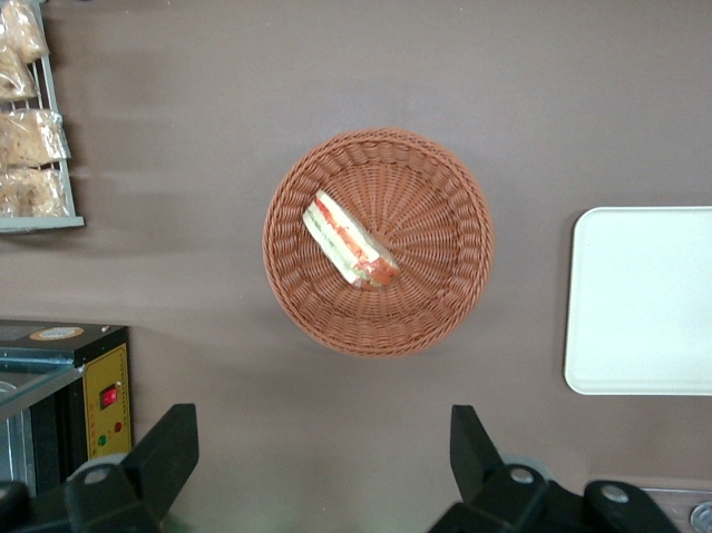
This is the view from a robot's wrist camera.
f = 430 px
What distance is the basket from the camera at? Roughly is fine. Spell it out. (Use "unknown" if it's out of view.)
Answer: Twenty-two inches
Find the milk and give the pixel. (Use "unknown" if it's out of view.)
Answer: unknown
